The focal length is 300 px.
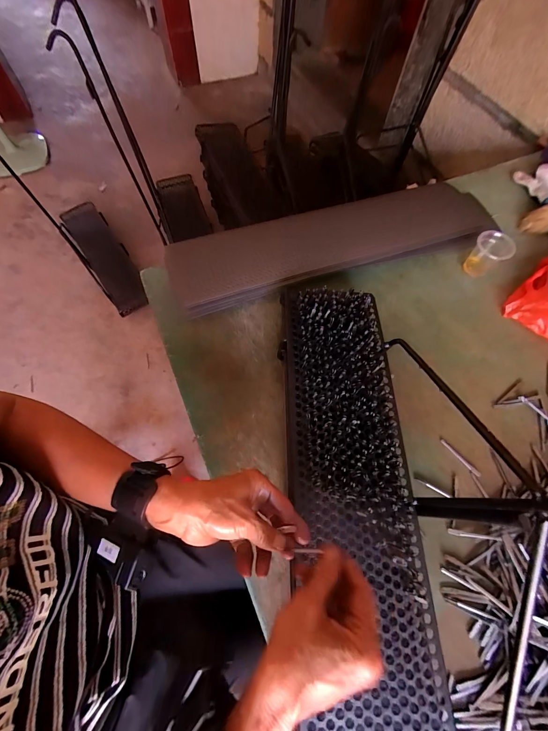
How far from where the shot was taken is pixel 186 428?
1.01 m

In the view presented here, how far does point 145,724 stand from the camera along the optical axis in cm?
32.6

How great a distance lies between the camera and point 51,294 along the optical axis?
116.3 centimetres

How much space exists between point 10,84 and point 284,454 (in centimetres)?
206.7

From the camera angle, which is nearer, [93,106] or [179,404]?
[179,404]

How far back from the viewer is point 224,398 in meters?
0.46

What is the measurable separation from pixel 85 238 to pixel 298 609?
1.42m

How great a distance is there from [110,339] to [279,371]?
0.88 metres

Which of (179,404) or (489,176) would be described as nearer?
(489,176)

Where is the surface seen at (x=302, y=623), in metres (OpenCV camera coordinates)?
(0.021, 0.188, 0.215)

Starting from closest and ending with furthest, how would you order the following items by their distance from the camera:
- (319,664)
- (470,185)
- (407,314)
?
(319,664), (407,314), (470,185)

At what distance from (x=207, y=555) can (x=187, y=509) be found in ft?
0.69

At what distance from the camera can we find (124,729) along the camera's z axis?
31.4cm

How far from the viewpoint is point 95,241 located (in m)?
1.19

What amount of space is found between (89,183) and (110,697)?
176.2 cm

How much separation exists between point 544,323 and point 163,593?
28.81 inches

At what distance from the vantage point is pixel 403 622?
0.30 metres

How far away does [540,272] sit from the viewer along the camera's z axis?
572 mm

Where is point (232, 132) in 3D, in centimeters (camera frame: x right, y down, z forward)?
(-14.4, -80.7, 102.7)

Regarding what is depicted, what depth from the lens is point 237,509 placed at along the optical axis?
0.26 metres

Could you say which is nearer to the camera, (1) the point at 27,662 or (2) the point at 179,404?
(1) the point at 27,662

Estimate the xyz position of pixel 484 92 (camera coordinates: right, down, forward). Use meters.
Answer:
(0.697, -0.905, 0.982)

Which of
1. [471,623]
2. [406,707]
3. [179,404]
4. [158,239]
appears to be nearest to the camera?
[406,707]
